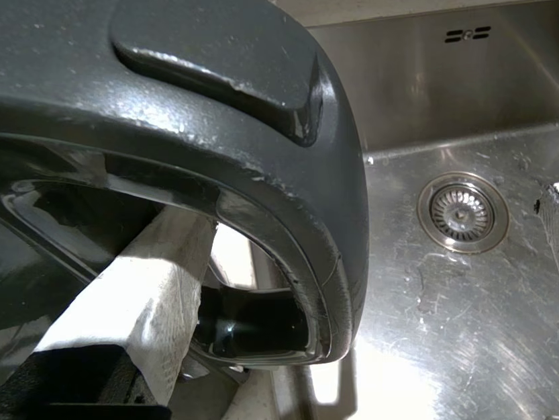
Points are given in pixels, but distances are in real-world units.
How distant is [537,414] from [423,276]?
182 mm

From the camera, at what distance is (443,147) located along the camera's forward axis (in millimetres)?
533

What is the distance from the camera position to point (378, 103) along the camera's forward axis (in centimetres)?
45.8

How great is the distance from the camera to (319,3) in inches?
14.97

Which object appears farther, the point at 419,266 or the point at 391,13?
the point at 419,266

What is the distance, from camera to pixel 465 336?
0.444 m

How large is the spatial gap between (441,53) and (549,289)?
0.287m

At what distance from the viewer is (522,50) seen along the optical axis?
41.8cm

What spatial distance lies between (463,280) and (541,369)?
0.402 feet

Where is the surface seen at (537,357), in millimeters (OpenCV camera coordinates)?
(276, 158, 430)

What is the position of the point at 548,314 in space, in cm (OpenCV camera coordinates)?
(29.8, 11.5, 44.5)

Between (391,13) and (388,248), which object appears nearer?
(391,13)

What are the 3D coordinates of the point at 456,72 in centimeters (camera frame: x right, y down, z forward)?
(18.2, -14.1, 43.2)

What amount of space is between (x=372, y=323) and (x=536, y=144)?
1.055ft

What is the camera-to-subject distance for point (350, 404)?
0.435m

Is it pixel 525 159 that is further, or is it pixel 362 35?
pixel 525 159

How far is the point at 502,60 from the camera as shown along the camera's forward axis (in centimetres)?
42.6

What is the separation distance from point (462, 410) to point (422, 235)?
7.55 inches

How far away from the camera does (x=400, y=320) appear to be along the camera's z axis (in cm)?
45.4

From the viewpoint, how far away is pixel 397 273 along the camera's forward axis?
47.6cm

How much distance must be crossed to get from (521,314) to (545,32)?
295 mm
